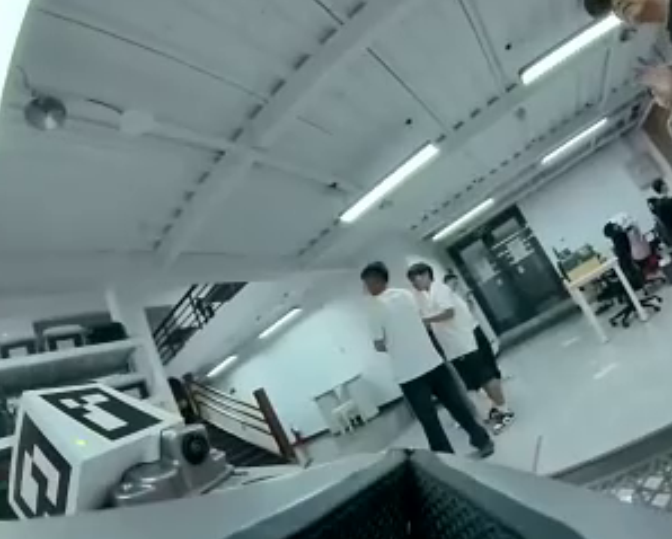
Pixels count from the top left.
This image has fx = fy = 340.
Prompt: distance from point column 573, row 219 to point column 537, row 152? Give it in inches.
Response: 45.1 inches

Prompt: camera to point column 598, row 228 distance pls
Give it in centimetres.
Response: 397.7 centimetres

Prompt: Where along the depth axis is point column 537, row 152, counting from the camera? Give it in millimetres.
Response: 4257 millimetres

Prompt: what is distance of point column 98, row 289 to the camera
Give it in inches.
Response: 108.7 inches

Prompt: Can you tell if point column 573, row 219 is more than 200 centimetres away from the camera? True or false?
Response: true

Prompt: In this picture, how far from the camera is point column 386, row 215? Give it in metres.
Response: 4.601 metres

